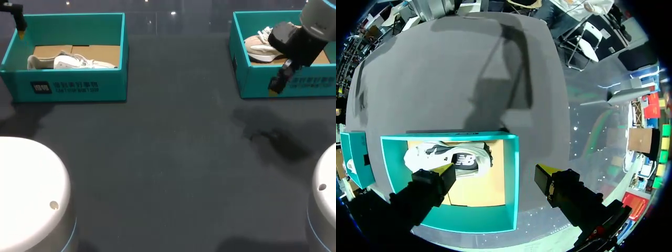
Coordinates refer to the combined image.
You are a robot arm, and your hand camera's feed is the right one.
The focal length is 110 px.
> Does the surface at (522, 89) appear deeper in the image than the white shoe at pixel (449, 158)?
Yes.
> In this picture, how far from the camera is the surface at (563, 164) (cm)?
39.7
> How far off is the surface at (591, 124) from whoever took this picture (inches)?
52.8
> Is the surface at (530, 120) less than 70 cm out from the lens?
Yes.
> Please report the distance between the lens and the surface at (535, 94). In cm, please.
37.6
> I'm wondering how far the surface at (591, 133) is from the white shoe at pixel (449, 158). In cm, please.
193.4
